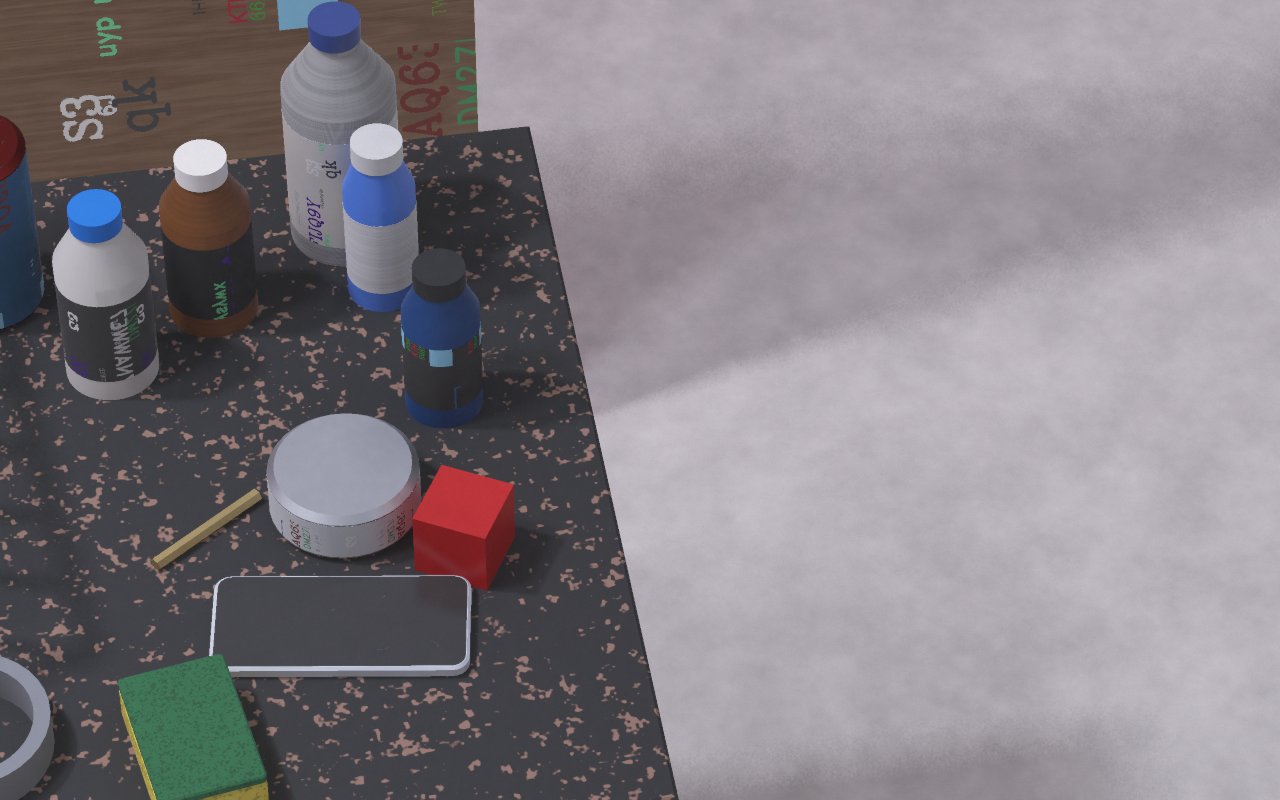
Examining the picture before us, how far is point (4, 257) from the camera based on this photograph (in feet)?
8.47

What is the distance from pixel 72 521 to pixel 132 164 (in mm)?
704

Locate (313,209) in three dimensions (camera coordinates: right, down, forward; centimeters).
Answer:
(-19.0, -11.1, 263.5)

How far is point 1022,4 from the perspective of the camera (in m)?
3.82

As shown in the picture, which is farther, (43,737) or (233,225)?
(233,225)

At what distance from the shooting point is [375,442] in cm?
251.7

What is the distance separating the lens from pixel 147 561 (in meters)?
2.50

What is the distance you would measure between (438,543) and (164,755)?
204mm

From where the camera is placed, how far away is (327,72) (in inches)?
101.30

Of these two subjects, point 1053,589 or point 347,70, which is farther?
point 1053,589

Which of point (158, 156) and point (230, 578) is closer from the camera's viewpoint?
point (230, 578)

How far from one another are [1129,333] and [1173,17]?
0.38 m

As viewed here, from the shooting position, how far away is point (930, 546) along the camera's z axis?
339.4 cm

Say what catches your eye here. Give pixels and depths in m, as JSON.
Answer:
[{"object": "can", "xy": [343, 485], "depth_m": 2.495}]

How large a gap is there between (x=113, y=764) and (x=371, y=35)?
0.86 m

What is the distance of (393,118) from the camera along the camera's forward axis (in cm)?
260.9

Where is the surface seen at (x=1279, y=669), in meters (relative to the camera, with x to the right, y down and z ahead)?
(0.469, 0.198, 3.312)

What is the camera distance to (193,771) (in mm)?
2364
